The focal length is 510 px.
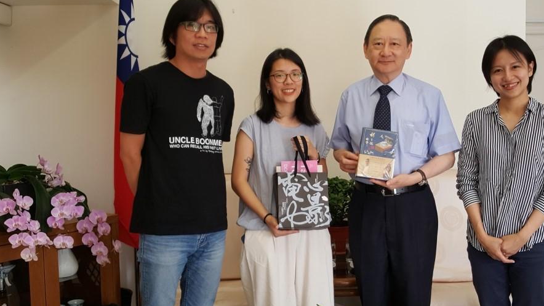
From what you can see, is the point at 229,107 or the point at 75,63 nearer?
the point at 229,107

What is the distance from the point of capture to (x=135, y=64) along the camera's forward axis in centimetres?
315

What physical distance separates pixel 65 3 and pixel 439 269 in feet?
9.25

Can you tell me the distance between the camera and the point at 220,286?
115 inches

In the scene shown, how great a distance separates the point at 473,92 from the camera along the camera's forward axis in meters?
3.29

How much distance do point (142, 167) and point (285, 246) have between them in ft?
2.21

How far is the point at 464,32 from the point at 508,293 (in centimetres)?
185

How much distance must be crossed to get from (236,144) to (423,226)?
34.8 inches

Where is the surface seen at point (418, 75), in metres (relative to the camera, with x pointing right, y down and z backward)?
(0.97, -0.51, -3.31)

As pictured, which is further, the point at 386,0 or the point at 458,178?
the point at 386,0

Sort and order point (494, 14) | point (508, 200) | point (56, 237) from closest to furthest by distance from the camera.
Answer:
point (508, 200) < point (56, 237) < point (494, 14)

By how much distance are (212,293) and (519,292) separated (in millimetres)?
1250

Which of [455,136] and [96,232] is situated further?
[96,232]

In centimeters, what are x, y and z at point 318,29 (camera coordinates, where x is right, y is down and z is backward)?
(31, -81, -332)

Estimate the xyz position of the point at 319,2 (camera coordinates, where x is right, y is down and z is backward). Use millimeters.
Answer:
(313, -986, -3306)

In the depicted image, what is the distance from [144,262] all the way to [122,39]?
1558 mm

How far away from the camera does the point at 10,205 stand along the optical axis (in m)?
2.34

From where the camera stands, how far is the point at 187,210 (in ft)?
6.68

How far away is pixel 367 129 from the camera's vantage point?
7.02 feet

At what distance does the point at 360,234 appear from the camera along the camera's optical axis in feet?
7.27

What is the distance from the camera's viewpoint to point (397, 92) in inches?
89.1

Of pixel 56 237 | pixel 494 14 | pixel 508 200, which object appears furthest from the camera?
pixel 494 14

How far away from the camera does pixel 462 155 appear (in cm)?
218
